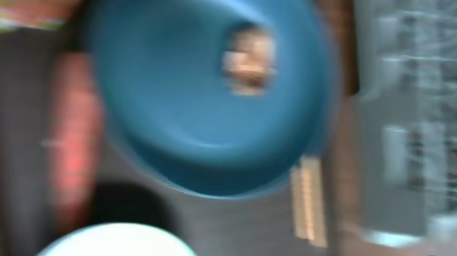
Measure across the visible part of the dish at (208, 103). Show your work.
True size ≈ 19.4 cm
Edges: (102, 91), (330, 91)
Size in pixels = 330 - 102 = 228 px
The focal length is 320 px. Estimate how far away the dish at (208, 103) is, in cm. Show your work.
Distance from the camera = focal length × true size / size in pixels = 320 × 19.4 / 228 = 27.2 cm
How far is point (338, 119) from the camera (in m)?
0.360
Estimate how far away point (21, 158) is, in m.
0.236
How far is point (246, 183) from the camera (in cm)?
28.3
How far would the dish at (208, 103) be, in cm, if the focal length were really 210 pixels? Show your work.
Distance from the camera = focal length × true size / size in pixels = 210 × 19.4 / 228 = 17.9 cm
